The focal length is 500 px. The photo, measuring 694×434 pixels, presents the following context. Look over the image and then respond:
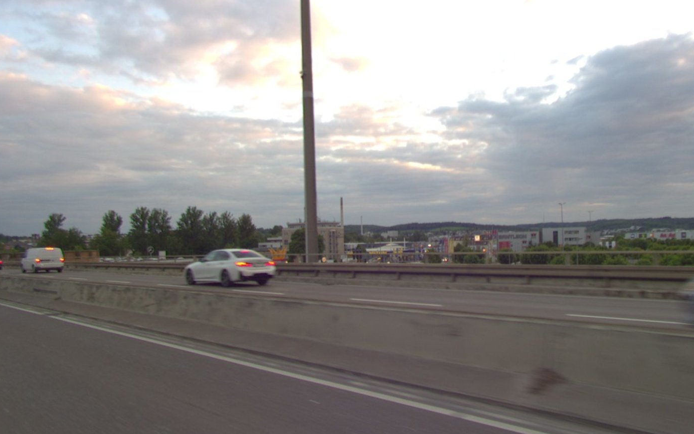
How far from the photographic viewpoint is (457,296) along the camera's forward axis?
13900mm

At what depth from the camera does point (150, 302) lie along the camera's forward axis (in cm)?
1166

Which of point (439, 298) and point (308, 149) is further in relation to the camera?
point (308, 149)

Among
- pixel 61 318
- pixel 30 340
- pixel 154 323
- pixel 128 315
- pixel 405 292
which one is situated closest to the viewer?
pixel 30 340

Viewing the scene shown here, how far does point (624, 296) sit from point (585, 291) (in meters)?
1.01

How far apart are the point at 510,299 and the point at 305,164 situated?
785 inches

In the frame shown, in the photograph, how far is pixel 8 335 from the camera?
10.1 meters

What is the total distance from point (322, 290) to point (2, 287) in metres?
14.2

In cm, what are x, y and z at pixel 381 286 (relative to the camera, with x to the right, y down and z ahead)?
(131, 247, 1834)

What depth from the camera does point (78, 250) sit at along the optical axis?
7676cm

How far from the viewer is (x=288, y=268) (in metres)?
18.8

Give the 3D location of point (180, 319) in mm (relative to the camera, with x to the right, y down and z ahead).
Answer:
(-3340, 2034, 10365)

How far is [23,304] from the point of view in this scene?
16.6m

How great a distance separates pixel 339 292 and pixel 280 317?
7830 millimetres

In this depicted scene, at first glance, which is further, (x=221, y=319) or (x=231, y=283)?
(x=231, y=283)

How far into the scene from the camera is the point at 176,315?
1067 centimetres

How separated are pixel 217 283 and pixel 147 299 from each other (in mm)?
8018

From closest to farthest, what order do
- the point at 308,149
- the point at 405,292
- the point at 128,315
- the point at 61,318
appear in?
the point at 128,315
the point at 61,318
the point at 405,292
the point at 308,149

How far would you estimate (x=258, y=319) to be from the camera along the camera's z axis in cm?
861

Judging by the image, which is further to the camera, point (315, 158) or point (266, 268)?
point (315, 158)

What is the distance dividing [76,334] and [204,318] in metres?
2.39

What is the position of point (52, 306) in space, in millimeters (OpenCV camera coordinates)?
(-8371, 2502, 14945)

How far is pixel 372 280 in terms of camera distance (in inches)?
761
